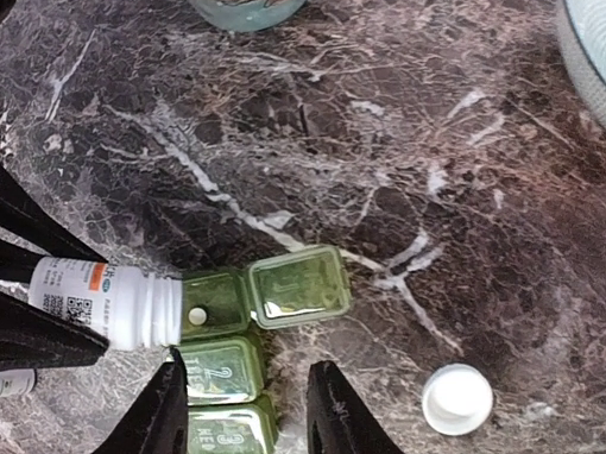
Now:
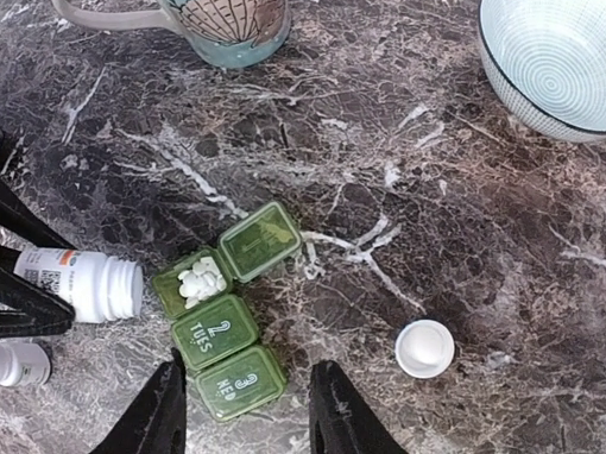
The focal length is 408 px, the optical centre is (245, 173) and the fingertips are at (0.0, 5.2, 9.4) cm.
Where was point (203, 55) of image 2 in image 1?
[206, 15]
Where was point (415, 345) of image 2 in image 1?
[447, 393]
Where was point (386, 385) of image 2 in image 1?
[407, 434]
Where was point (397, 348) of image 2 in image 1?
[425, 396]
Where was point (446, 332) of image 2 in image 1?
[484, 380]
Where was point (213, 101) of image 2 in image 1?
[217, 73]
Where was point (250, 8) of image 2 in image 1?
out of view
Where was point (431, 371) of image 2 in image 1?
[463, 424]
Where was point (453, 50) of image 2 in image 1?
[516, 21]
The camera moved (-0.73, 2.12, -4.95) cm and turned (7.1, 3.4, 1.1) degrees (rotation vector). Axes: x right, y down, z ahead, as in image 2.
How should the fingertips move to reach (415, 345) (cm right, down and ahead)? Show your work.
Match in image 1: (447, 393)
Lens distortion: too large to triangulate
Depth by eye ≈ 17.8 cm
Right of the camera ≈ 8.4 cm
Down from the camera ≈ 8.5 cm
From the fingertips = (right, down, depth) − fingertips = (8.4, 8.5, 17.8) − (0.0, 5.2, 9.4) = (8.4, 3.3, 8.4) cm
Between the fingers? no
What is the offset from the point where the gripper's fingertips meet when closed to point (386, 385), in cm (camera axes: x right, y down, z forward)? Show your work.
Match in image 1: (407, 434)
Lens distortion: too large to triangulate
Depth by eye ≈ 18.4 cm
Right of the camera ≈ 7.3 cm
Down from the camera ≈ 11.0 cm
From the fingertips = (right, down, depth) − fingertips = (7.3, 11.0, 18.4) − (0.0, 5.2, 9.4) = (7.3, 5.8, 9.0) cm
Between the fingers? no
